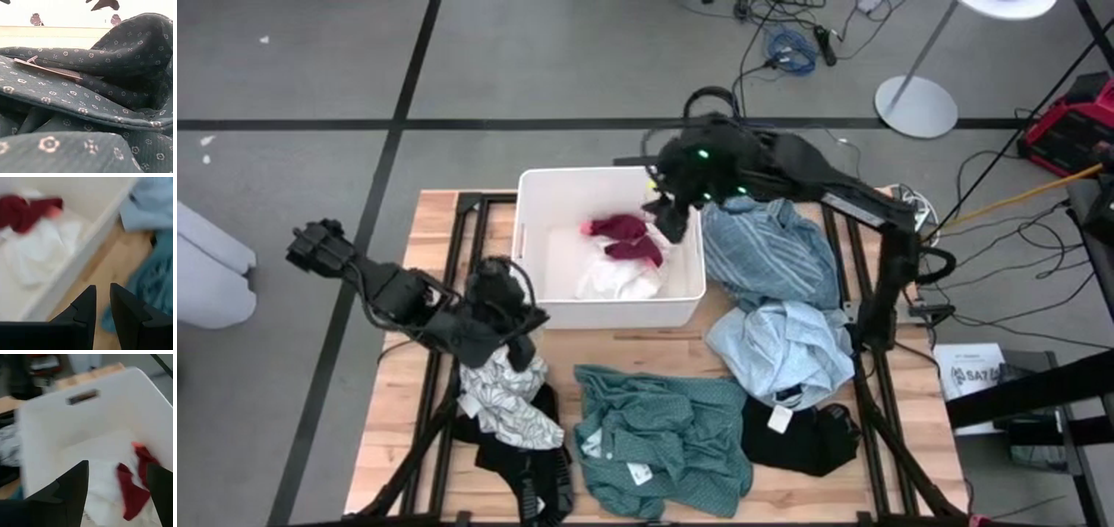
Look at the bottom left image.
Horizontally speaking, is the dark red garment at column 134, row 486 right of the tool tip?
yep

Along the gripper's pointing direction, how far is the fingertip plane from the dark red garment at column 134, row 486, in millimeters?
212

